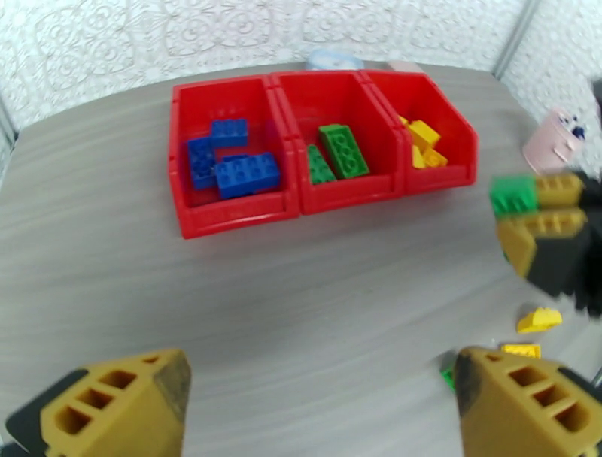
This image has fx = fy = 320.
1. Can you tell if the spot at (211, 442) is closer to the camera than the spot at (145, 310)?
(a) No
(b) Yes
(b)
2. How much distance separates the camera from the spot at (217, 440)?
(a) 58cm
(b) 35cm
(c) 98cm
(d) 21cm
(d)
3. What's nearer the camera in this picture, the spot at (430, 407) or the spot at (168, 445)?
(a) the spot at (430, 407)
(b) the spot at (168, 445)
(b)
